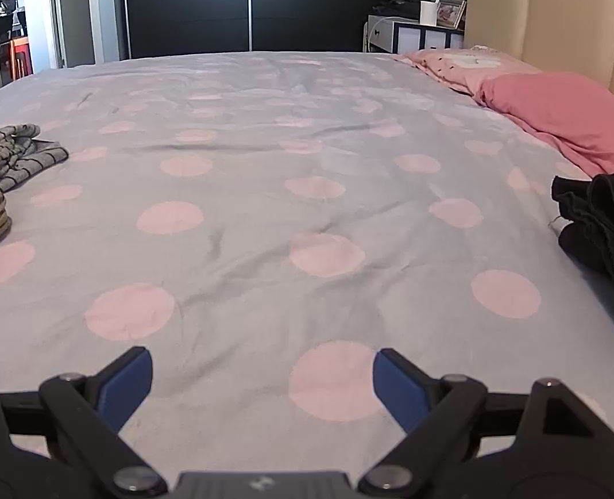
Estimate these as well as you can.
(1) Would you say pixel [353, 131] sits under 100 centimeters away from the camera? Reply YES or NO.
Solution: YES.
(2) What is the true 3D distance from pixel [368, 354] to pixel [498, 302]?
Solution: 14 centimeters or so.
(3) Where along the depth axis is pixel [498, 302], counting from the camera?
Solution: 36 centimeters or so.
